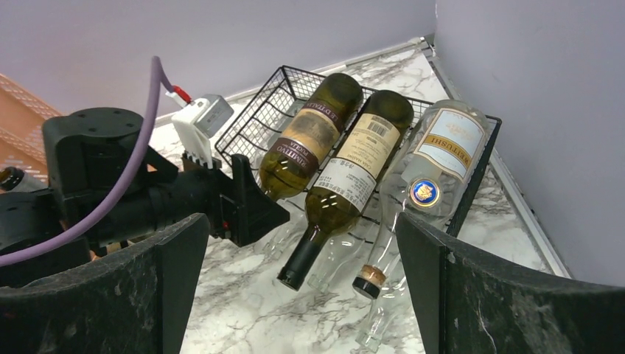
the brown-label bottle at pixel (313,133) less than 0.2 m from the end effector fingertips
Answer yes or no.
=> no
